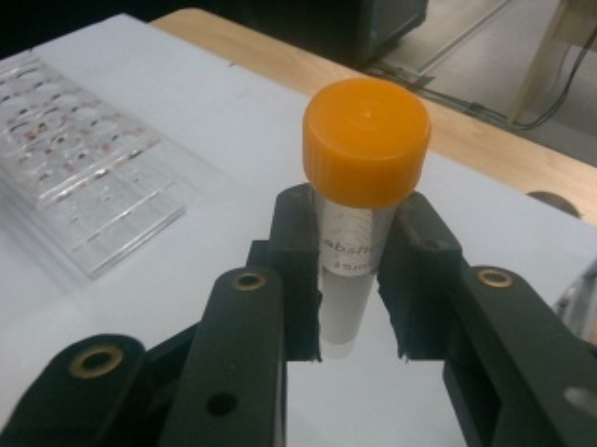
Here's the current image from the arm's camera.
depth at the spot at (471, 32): 199.0 centimetres
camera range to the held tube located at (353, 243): 7.4 centimetres
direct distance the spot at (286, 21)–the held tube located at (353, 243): 154.8 centimetres
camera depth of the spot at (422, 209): 7.9 centimetres
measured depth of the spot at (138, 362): 5.2 centimetres
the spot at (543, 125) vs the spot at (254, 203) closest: The spot at (254, 203)
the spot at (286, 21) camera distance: 144.1 centimetres
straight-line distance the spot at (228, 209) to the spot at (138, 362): 26.5 centimetres
